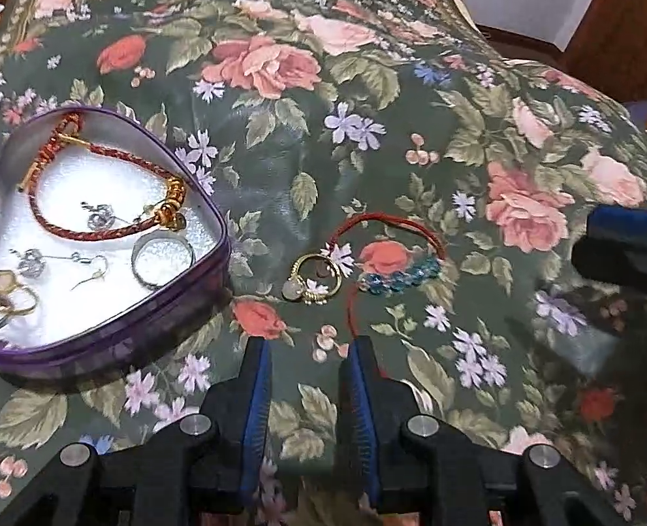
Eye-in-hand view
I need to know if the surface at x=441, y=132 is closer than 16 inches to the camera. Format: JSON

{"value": true}

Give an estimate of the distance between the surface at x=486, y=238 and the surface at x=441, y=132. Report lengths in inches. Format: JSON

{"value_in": 2.4}

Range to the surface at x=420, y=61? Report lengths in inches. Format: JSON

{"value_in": 8.4}

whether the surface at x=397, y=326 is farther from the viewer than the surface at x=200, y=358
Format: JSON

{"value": true}

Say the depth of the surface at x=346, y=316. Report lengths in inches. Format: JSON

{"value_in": 6.0}

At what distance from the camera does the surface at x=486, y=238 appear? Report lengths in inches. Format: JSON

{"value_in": 7.6}

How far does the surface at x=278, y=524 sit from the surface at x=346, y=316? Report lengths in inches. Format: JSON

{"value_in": 3.1}

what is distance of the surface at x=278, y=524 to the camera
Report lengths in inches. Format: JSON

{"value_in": 4.1}

